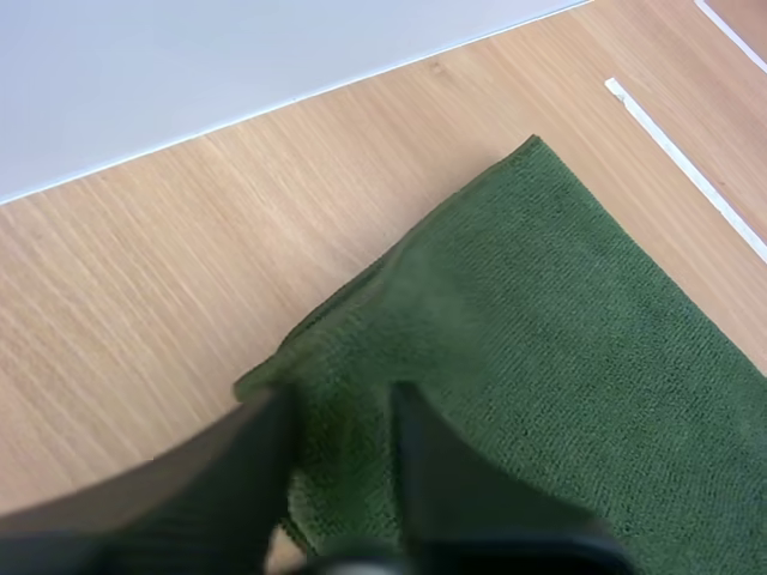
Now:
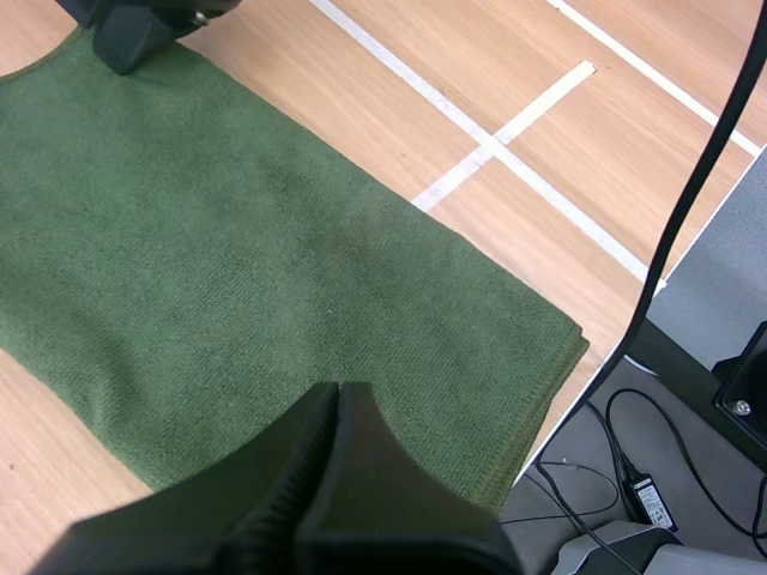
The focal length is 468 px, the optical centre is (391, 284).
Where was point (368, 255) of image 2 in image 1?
out of view
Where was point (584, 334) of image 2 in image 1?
out of view
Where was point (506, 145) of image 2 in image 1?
out of view
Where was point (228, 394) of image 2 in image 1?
out of view
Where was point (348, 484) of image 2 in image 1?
on the gripper
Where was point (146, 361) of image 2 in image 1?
out of view
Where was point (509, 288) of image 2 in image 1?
out of view
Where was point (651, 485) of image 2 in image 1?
out of view
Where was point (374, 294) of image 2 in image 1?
out of view
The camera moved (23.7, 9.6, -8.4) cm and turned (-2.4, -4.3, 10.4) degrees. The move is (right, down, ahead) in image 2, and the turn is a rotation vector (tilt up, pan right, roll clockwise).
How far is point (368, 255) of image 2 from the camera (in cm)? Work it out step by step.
Match in image 1: out of view, so can't triangulate
Depth ≈ 27.5 cm
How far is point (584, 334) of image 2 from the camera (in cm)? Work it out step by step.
Match in image 1: out of view, so can't triangulate
Depth ≈ 27.7 cm
